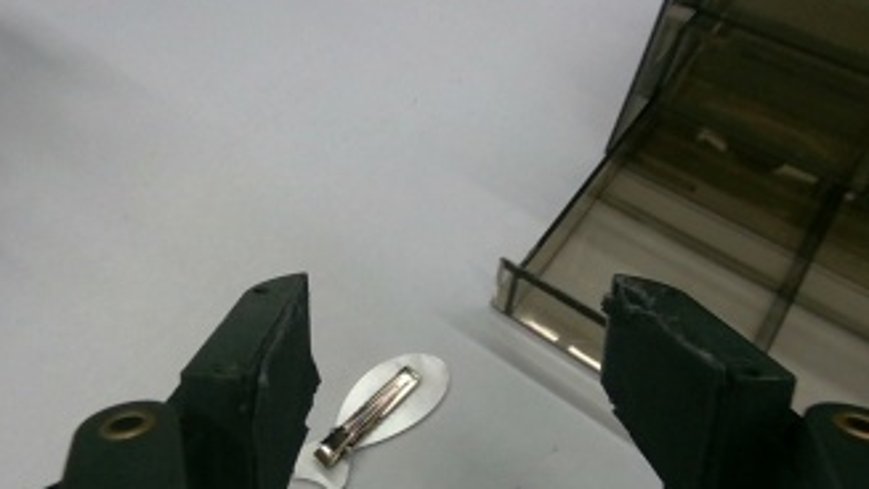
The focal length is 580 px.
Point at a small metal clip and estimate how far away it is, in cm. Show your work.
Position in the image: (362, 421)
Opposite edges: (320, 461), (412, 369)
Size in pixels = √((412 - 320)² + (461 - 369)²) = 130 px
Actual size ≈ 4.1 cm
Distance = focal length × actual size / size in pixels = 580 × 4.1 / 130 = 18.3 cm
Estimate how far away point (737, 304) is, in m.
0.203
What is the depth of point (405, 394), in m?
0.186
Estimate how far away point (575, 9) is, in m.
0.298
